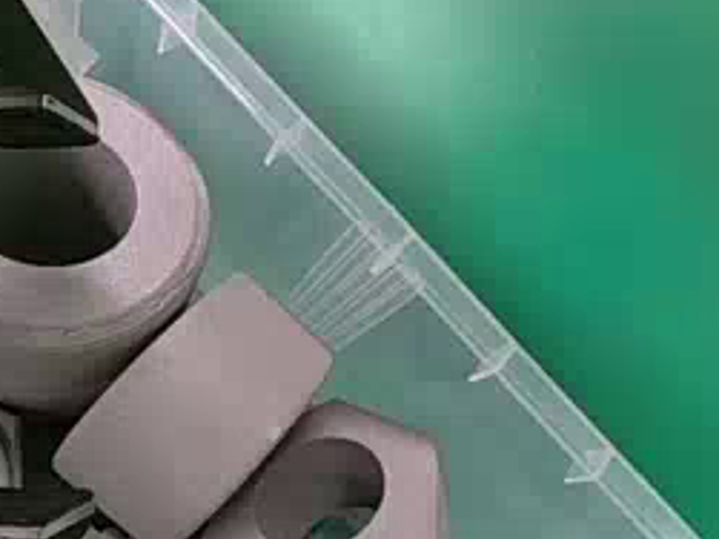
Take the gray cylinder as the reference point: in the frame, is the hex nut up or down from it?
Answer: Down
Would the robot find the gray cylinder too wide for its fingers, which open to 9 centimeters?
Answer: Nope
To reach the gray cylinder, does the hex nut need to go left or right, judging by the image?
Answer: Left
